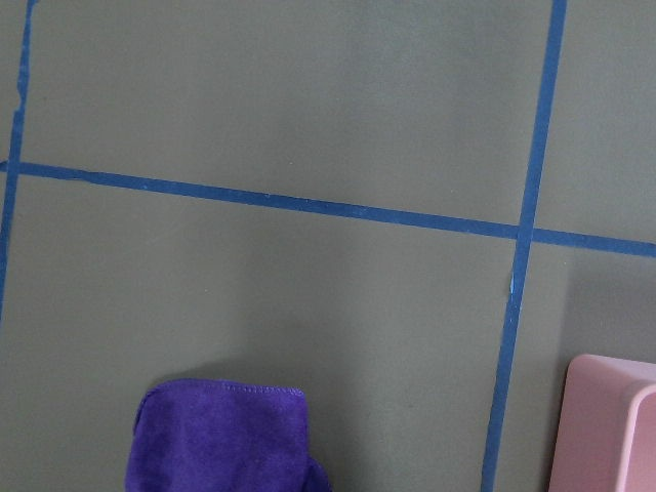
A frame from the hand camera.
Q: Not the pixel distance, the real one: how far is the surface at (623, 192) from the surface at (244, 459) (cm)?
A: 33.1 cm
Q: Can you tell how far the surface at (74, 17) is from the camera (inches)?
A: 14.6 in
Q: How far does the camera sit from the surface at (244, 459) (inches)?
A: 13.3 in
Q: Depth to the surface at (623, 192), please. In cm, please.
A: 33.7 cm
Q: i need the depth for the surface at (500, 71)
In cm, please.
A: 34.3 cm
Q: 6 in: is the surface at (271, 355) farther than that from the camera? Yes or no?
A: yes
